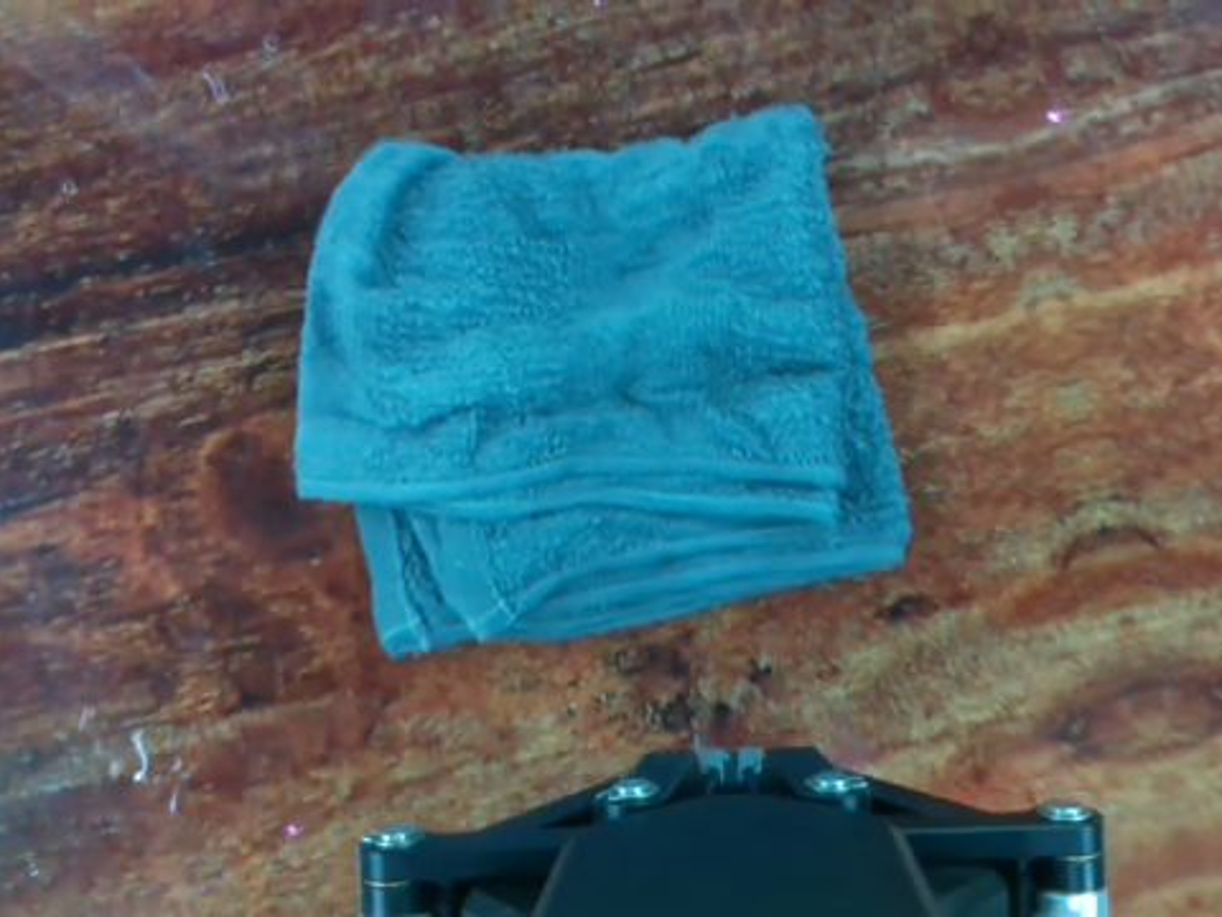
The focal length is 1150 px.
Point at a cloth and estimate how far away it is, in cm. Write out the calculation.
Position in the image: (591, 424)
Endpoints: (299, 409), (866, 349)
Apparent size = sqrt((866 - 299)**2 + (409 - 349)**2) = 570 px
True size ~ 19.5 cm
Distance from the camera = focal length * true size / apparent size = 1150 * 19.5 / 570 = 39.3 cm
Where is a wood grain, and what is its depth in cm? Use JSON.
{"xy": [1197, 632], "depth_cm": 40.5}
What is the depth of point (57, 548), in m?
0.410
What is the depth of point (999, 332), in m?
0.410
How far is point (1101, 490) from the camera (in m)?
0.407
